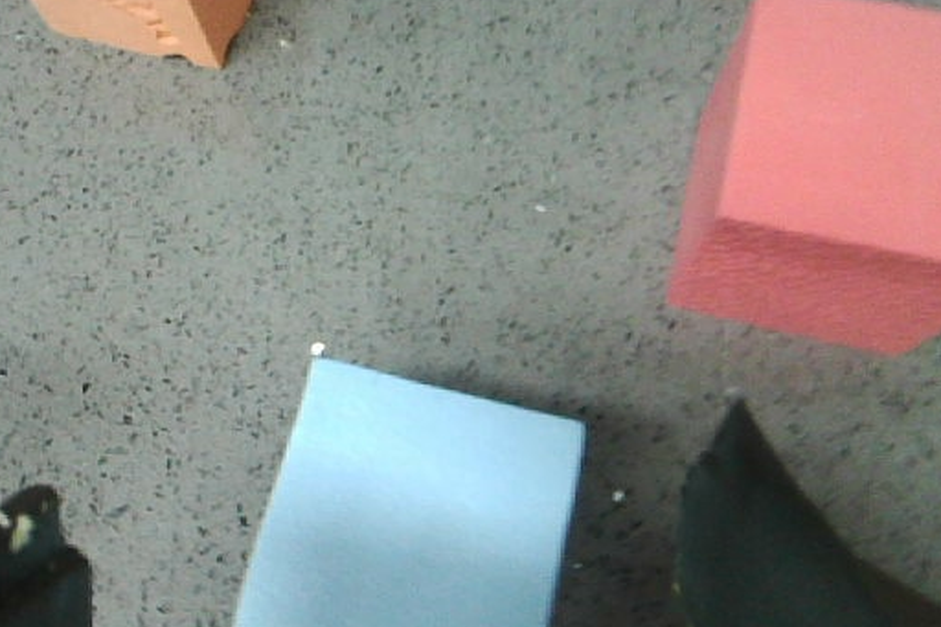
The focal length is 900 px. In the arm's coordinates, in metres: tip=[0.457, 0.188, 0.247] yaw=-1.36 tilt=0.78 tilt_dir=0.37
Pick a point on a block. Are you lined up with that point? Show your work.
Block: at (816, 199)
Where the gripper would land if lowered vertically: (427, 592)
Offset right in the picture ≈ 0.085 m
Offset up in the picture ≈ 0.076 m
Picture right, in the arm's axes = (cos(yaw), sin(yaw)) = (cos(-1.36), sin(-1.36)) = (0.209, -0.978)
Picture up, in the arm's axes = (-sin(yaw), cos(yaw)) = (0.978, 0.209)
Move = offset right * picture right + offset up * picture up = 0.085 * (0.209, -0.978) + 0.076 * (0.978, 0.209) = (0.092, -0.067) m
Target = tip + move = (0.457, 0.188) + (0.092, -0.067) = (0.549, 0.121) m
Length of the move = sqrt(0.092^2 + (-0.067)^2) = 0.114 m
Lined up (within 0.02 m)? 0.114 >= 0.02, so no
